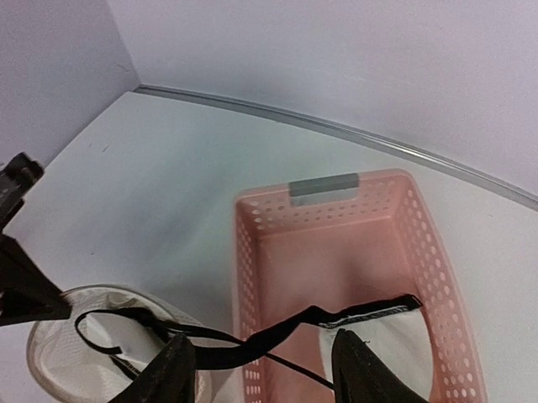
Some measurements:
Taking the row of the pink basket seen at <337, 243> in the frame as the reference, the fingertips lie below it.
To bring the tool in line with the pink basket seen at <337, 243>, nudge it right.
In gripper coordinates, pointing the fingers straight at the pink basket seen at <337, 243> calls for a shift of 9.3 centimeters right and 11.4 centimeters down.
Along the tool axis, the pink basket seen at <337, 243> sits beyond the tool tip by 23.3 centimeters.
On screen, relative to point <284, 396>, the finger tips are higher.
